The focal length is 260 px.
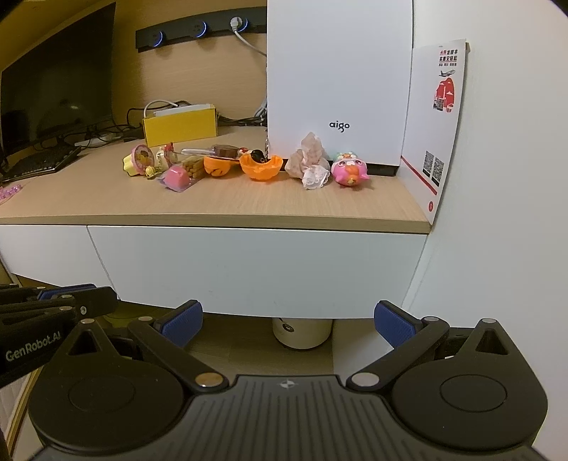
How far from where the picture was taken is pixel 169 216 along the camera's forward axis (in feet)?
0.938

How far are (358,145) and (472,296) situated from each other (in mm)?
262

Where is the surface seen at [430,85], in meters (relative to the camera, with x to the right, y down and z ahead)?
(0.166, -0.197, 0.239)

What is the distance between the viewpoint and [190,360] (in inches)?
2.69

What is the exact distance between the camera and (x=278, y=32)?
0.877 ft

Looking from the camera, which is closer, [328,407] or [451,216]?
[328,407]

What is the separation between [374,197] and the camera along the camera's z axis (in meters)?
0.318

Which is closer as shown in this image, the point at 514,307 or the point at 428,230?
the point at 514,307

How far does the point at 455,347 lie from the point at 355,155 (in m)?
0.331

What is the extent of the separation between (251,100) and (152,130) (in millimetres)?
295

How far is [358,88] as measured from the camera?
31.0 cm

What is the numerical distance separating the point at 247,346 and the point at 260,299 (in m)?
0.645

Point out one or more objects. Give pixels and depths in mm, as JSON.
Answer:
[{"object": "crumpled wrapper", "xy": [309, 165], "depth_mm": 333}, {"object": "wooden desktop", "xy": [213, 206], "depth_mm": 296}, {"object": "orange shell", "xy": [261, 167], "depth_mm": 337}, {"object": "drawer", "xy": [255, 266], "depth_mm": 318}, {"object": "pink block packet", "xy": [175, 177], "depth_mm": 327}, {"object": "yellow-pink toy", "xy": [138, 161], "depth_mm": 367}]

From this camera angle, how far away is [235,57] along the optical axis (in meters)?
0.590

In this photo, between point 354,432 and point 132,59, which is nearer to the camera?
point 354,432

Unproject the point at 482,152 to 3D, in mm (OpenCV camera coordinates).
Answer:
(162, -83, 170)

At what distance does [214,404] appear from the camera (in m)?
0.051

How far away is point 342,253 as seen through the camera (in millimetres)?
302
